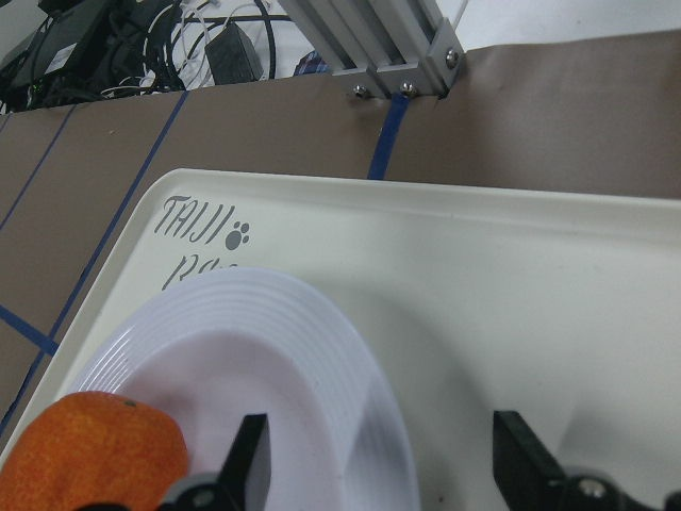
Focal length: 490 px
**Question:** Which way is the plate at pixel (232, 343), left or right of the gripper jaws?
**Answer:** left

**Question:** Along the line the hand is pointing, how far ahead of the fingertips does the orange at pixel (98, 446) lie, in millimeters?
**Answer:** around 24 millimetres

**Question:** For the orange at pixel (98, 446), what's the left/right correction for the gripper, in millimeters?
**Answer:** left by 104 millimetres

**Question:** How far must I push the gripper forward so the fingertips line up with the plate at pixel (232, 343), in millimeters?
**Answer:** around 63 millimetres

